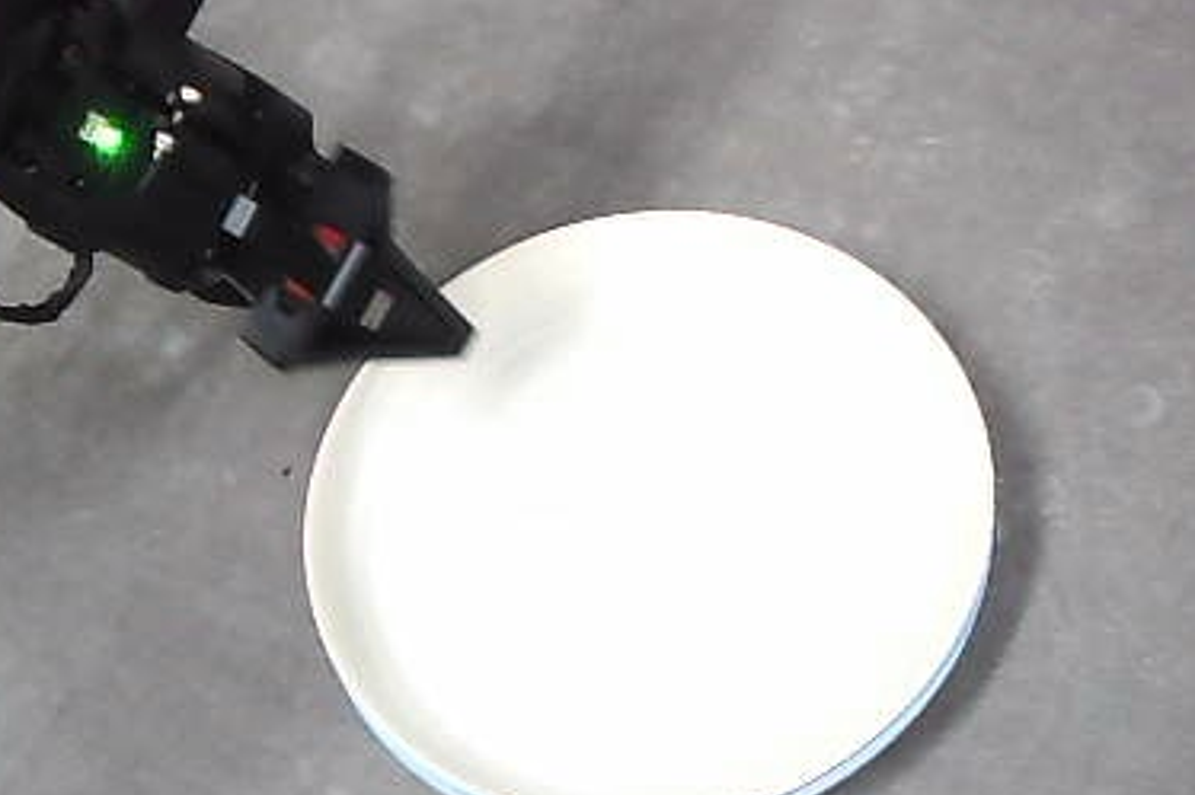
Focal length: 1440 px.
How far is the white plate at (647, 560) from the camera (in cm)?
43.2
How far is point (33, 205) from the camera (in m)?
0.389
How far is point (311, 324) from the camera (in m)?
0.440
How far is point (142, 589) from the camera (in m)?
0.486
